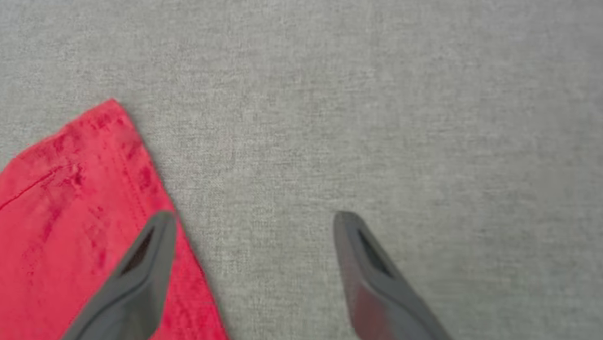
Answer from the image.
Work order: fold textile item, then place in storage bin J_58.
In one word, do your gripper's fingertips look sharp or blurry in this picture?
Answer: Blurry
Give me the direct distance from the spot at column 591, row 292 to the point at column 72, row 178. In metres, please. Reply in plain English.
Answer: About 0.221 metres, straight-line.
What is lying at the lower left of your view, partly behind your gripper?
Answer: It is a piece of red cloth.
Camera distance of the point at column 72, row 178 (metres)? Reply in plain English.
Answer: The depth is 0.181 metres.
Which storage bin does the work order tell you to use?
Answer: Bin J_58
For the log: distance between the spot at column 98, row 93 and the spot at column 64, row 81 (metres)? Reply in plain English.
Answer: It's about 0.026 metres.
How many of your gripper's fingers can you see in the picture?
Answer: You can see two gripper fingers.
